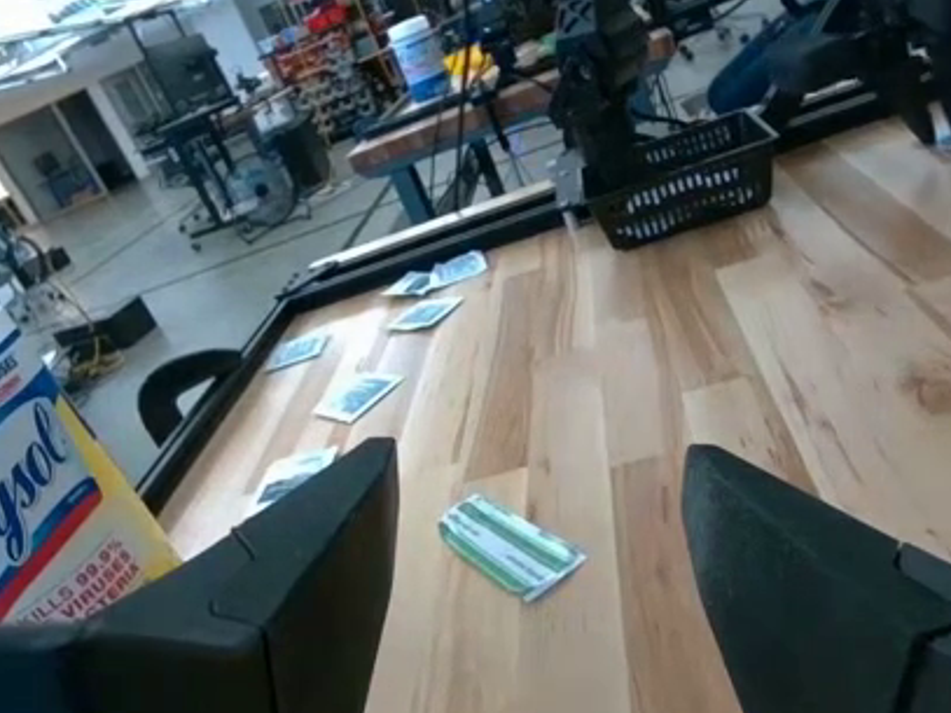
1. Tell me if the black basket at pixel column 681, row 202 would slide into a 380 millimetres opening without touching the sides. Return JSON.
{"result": true}
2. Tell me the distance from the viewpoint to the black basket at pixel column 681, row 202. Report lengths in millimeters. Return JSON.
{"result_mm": 643}
